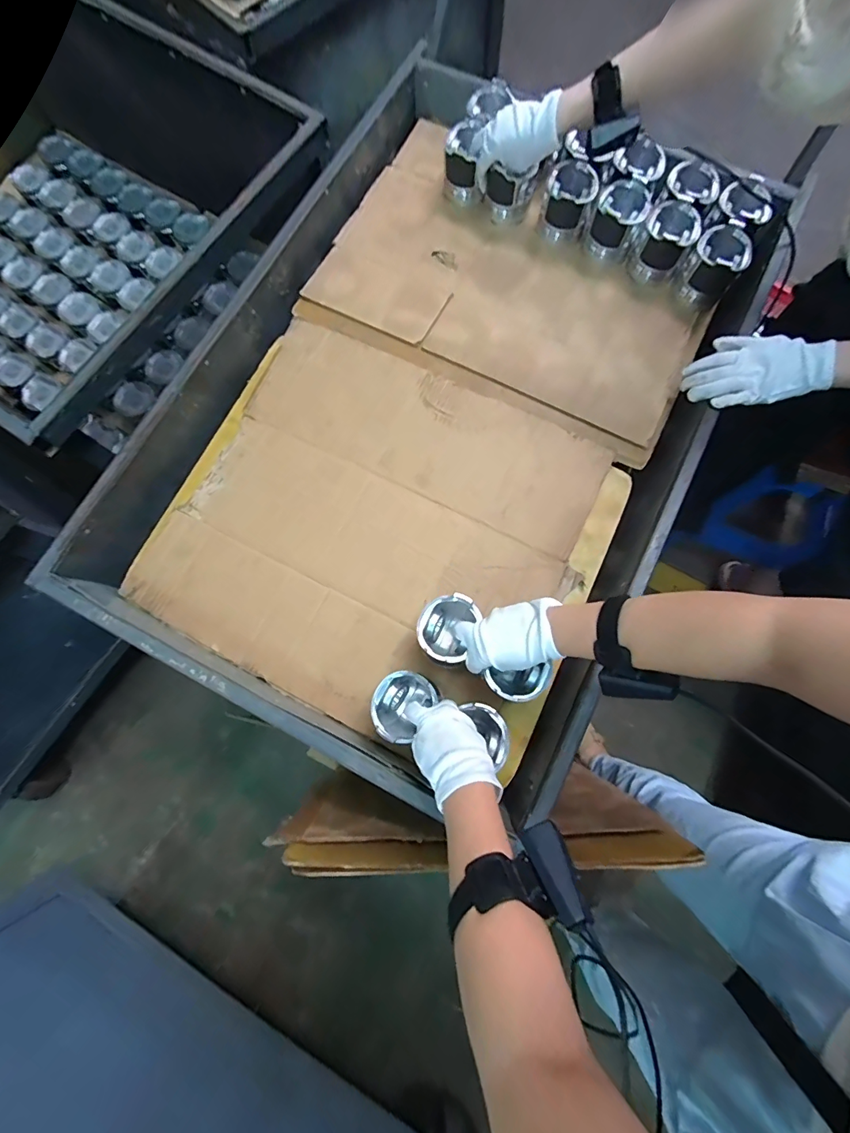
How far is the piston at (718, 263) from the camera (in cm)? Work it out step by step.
Opposite edges: (743, 231), (679, 303)
True size ≈ 16.3 cm
Size in pixels = sqrt((743 - 679)^2 + (303 - 231)^2) = 96 px
Focal length ≈ 430 px
Distance = focal length * true size / size in pixels = 430 * 16.3 / 96 = 73.0 cm
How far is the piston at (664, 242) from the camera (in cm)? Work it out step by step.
Opposite edges: (690, 204), (634, 281)
True size ≈ 16.1 cm
Size in pixels = sqrt((690 - 634)^2 + (281 - 204)^2) = 95 px
Distance = focal length * true size / size in pixels = 430 * 16.1 / 95 = 72.9 cm
